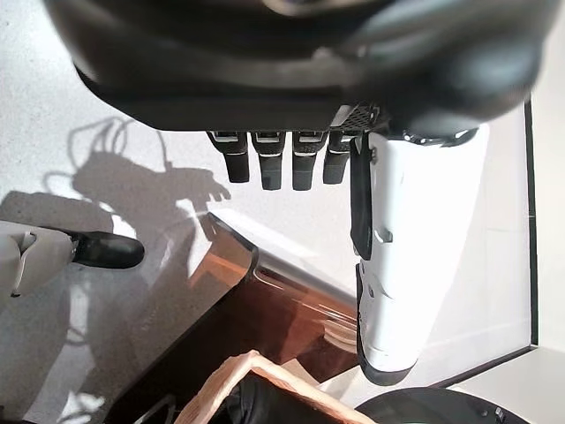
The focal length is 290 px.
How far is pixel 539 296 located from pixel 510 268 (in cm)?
30.3

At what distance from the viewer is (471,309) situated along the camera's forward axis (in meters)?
1.116

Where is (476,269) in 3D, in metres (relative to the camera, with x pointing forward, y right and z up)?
(1.136, 0.759, -0.257)

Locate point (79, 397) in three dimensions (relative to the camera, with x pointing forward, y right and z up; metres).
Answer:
(0.515, -0.385, -0.351)

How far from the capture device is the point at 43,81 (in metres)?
0.495

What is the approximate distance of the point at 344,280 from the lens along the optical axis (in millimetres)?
823

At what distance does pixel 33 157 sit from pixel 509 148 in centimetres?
167.6

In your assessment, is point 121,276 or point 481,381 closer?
point 121,276

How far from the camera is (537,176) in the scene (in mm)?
1352

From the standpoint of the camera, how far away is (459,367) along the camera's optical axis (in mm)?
1065

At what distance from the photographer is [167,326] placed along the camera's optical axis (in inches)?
23.09

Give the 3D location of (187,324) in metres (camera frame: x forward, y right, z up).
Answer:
(0.605, -0.218, -0.254)

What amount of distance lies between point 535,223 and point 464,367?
80.3 cm

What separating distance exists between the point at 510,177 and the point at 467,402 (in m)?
1.216

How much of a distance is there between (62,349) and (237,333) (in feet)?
1.268

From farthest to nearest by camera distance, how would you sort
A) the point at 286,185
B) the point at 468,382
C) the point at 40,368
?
the point at 468,382 → the point at 286,185 → the point at 40,368

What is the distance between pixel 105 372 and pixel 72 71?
1.855 feet

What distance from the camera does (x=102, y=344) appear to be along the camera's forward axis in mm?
532

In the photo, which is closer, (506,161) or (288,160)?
(288,160)

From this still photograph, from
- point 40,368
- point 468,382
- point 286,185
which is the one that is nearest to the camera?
point 40,368

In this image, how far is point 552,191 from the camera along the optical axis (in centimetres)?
130.6

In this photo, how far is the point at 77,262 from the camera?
19.22 inches

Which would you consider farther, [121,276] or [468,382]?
[468,382]
